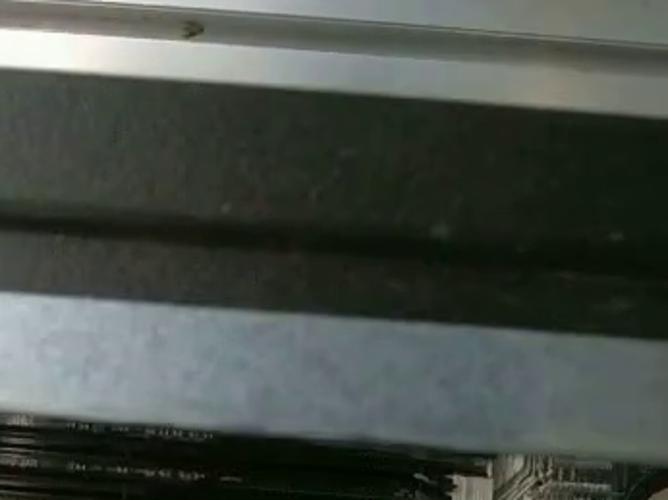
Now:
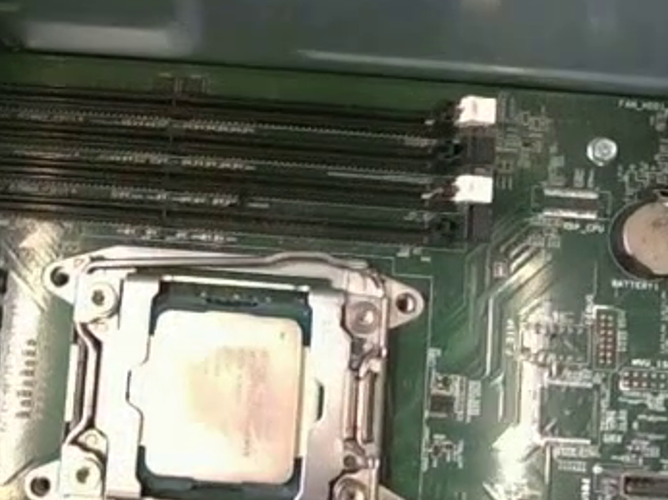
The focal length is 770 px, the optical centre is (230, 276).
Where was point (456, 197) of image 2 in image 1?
[453, 495]
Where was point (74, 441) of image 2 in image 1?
out of view
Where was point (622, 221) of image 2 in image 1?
out of view
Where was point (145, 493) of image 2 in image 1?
out of view
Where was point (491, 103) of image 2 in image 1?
hidden
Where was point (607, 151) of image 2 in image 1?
hidden
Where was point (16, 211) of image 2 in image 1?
out of view
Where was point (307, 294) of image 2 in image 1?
out of view
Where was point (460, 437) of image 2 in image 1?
out of view
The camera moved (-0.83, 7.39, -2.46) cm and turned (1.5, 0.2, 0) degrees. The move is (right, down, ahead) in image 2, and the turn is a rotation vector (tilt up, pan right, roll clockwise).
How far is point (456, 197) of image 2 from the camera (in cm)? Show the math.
Match in image 1: (453, 495)
Lens distortion: small
With the camera's turn undone = (453, 495) rotated by (-1.5, -0.2, 0) degrees = (452, 517)
Disparity in y = 517 - 197 = 320 px
Pixels from centre = 517 - 276 = 241 px
Depth = (focal length * move down - pixels from centre * move ahead) / disparity = (770 * 7.39 - 241 * (-2.46)) / 320 = (5690.3 - (-592.86)) / 320 = 6283.16 / 320 = 19.6 cm
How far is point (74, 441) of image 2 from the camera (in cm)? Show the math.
Match in image 1: out of view, so can't triangulate
Depth ~ 20.0 cm
